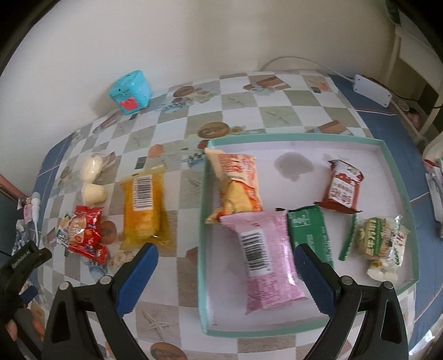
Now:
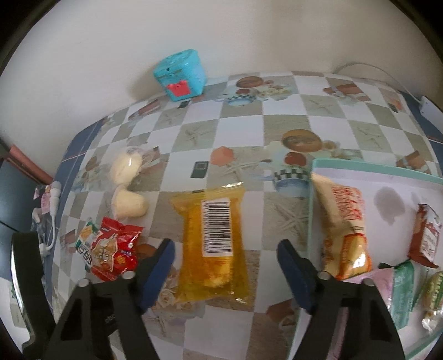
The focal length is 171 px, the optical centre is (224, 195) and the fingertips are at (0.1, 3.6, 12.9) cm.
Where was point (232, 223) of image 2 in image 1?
[153, 189]
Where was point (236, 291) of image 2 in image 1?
[158, 235]
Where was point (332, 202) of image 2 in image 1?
[216, 164]
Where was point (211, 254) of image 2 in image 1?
[138, 209]
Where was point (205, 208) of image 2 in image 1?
[135, 181]
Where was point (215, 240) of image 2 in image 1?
[141, 200]
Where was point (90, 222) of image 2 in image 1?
[66, 214]
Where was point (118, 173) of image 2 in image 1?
[85, 172]
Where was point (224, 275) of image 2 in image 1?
[147, 222]
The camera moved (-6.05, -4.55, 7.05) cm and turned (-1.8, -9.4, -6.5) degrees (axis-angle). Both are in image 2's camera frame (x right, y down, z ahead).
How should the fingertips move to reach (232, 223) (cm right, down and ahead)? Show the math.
Same point in image 1: (153, 189)
Lens distortion: too large to triangulate
Depth by eye ≈ 14.0 cm
Right of the camera = (x - centre x) × depth / focal length = (232 - 224) × 14.0 / 171 = 0.7 cm
Down from the camera = (y - centre y) × depth / focal length = (223 - 195) × 14.0 / 171 = 2.3 cm
Offset = (right, down, depth) - fingertips = (0.7, 2.3, 14.0) - (0.1, 3.6, 12.9) = (0.6, -1.3, 1.1) cm
Between the fingers? maybe
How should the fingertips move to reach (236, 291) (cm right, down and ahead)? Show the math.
Same point in image 1: (158, 235)
Lens distortion: too large to triangulate
Depth by eye ≈ 12.7 cm
Right of the camera ≈ 1.0 cm
Down from the camera ≈ 8.1 cm
Offset = (right, down, depth) - fingertips = (1.0, 8.1, 12.7) - (0.1, 3.6, 12.9) = (0.9, 4.5, -0.2) cm
Between the fingers? no
